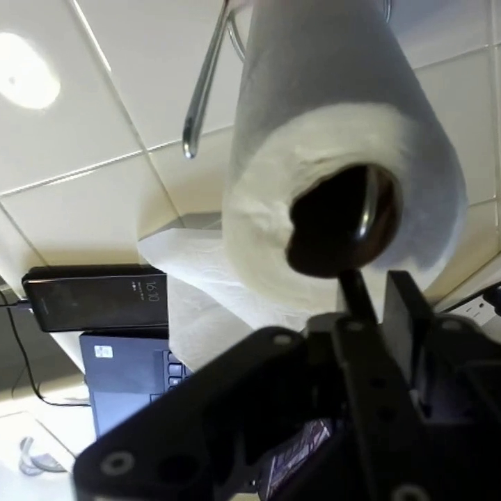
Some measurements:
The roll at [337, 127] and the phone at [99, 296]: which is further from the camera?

the phone

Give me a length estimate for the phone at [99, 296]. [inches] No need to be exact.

6 in

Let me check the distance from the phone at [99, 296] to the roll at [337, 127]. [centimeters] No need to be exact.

45 cm

